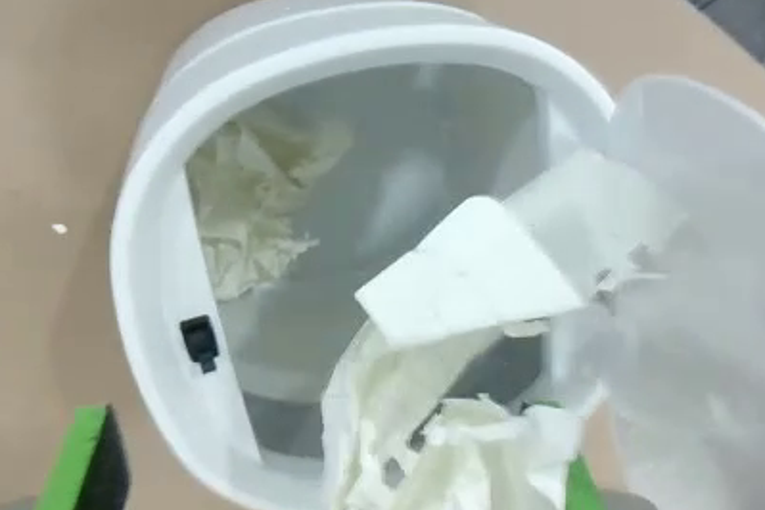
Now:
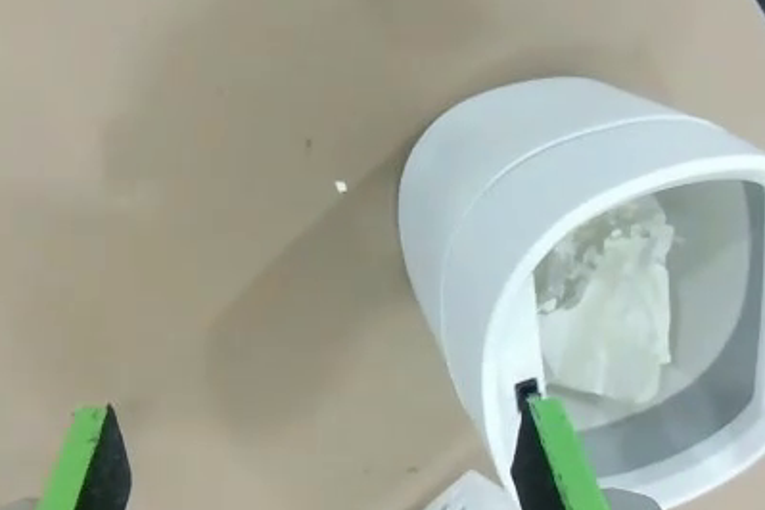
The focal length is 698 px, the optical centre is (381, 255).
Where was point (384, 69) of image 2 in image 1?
[49, 99]
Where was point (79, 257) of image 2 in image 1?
out of view
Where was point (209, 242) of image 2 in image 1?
out of view
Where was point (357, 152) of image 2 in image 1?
[61, 189]
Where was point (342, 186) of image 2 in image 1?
[61, 228]
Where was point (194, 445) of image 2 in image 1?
hidden
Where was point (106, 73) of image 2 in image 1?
out of view
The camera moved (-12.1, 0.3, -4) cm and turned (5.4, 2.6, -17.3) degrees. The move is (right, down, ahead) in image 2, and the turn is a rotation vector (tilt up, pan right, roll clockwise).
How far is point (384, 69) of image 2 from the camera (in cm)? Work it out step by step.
Match in image 1: (49, 99)
Lens distortion: too large to triangulate
Estimated depth ≈ 28.8 cm
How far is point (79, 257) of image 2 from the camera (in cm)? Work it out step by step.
Match in image 1: out of view, so can't triangulate
Estimated depth ≈ 29.9 cm
